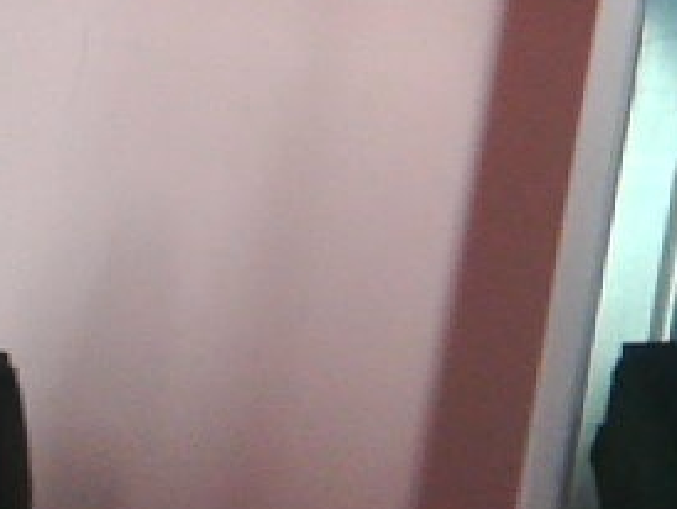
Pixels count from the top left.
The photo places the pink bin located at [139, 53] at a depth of 24.9 centimetres.
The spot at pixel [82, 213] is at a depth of 24.7 centimetres.
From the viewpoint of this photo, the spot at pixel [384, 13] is 23.7 centimetres away.
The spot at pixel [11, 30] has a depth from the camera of 25.7 centimetres.
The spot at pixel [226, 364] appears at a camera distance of 23.5 centimetres.
